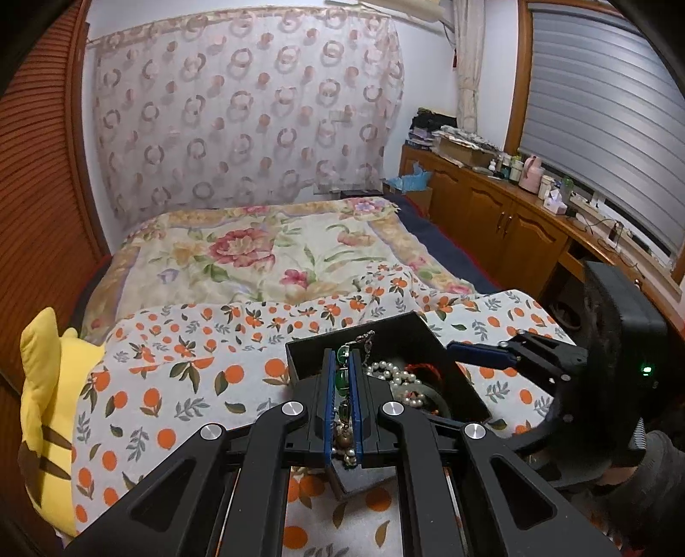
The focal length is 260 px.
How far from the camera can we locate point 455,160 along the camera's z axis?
4.972ft

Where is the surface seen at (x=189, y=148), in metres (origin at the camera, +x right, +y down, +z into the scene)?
(-1.043, -0.975, 1.382)

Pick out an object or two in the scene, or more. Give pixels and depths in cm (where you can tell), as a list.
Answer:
- green-bead necklace [342, 378]
- black jewelry box [402, 332]: 25.4 cm
- yellow plush toy [43, 385]
- floral bed quilt [256, 253]: 91.5 cm

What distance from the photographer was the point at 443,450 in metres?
0.064

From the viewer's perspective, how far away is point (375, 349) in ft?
0.834

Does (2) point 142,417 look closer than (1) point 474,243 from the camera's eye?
Yes

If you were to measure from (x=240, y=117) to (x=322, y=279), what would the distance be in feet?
4.657

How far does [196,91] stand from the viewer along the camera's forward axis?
1147 millimetres

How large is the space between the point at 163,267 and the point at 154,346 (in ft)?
1.570

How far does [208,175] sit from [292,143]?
0.641m

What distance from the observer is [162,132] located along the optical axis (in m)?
1.217

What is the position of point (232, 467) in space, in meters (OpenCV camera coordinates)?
(-0.033, 0.053, 0.062)

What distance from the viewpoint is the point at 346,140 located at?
1.761 metres

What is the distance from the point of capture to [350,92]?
4.983 ft

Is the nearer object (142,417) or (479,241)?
(142,417)

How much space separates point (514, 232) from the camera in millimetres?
1216

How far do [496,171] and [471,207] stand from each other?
0.362 metres

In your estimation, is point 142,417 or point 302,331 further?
point 302,331
